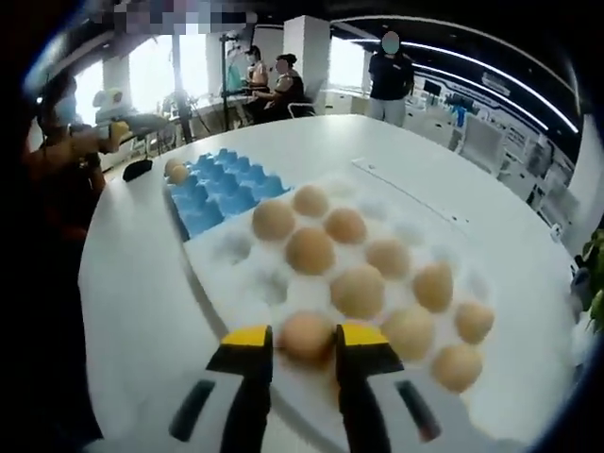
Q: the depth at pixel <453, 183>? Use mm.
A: 383
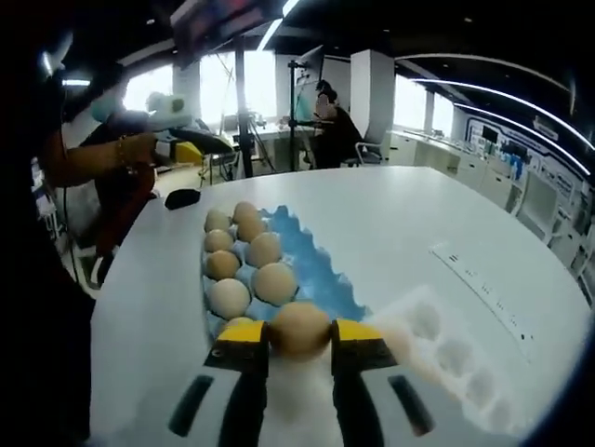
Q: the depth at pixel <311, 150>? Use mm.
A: 1992
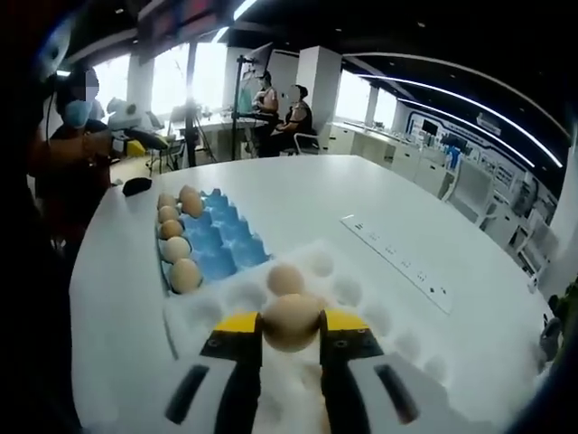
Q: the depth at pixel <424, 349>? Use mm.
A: 140
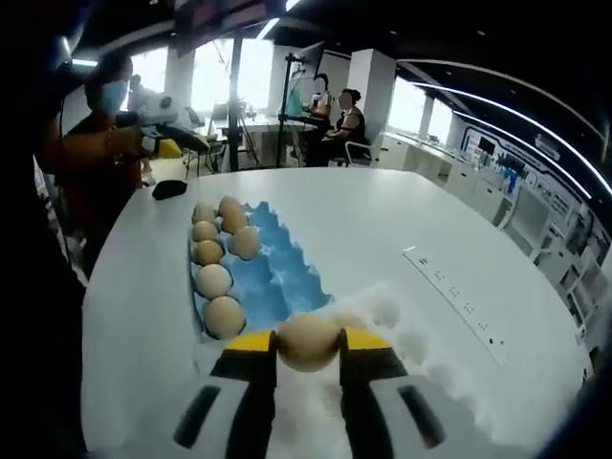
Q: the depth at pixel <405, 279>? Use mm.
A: 289
